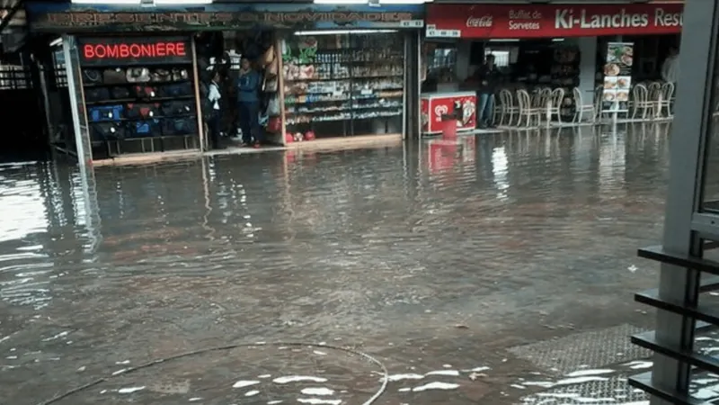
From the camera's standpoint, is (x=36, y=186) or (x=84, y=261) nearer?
(x=84, y=261)

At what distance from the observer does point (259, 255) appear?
5473 millimetres

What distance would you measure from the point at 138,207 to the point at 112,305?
3292 mm

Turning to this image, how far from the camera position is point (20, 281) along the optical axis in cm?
500

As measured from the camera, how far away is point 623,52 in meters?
15.1

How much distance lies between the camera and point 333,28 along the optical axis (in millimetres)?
12188

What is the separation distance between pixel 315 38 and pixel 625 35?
8.20 metres

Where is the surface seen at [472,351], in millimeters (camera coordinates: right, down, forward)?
(632, 834, 3586)

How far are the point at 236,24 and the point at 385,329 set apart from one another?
8.77m

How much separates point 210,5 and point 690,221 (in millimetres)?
10538

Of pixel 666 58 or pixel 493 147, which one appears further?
pixel 666 58

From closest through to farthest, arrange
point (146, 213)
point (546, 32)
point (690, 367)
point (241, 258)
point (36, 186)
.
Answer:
point (690, 367)
point (241, 258)
point (146, 213)
point (36, 186)
point (546, 32)

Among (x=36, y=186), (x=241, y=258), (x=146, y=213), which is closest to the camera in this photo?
(x=241, y=258)

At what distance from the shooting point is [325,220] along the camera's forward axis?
6.58 meters

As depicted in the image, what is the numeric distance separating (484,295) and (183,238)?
3.06 metres

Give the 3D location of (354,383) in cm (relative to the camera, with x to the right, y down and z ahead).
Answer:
(-3, 92, 326)

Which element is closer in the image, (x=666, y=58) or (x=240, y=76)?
(x=240, y=76)

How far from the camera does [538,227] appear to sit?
6090 millimetres

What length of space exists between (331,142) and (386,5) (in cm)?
288

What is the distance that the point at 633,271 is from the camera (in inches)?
190

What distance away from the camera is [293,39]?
12.3 meters

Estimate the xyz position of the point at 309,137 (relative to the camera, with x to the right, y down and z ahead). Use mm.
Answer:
(-1005, -1313, 12891)

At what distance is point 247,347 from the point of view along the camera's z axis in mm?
3707
